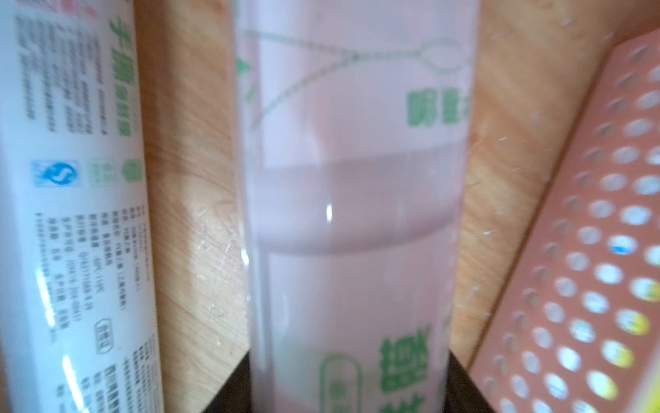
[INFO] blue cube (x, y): Not in the image.
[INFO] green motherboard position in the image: Not in view.
[INFO] lens-to-basket seen at <612, 250> distance: 123 millimetres.
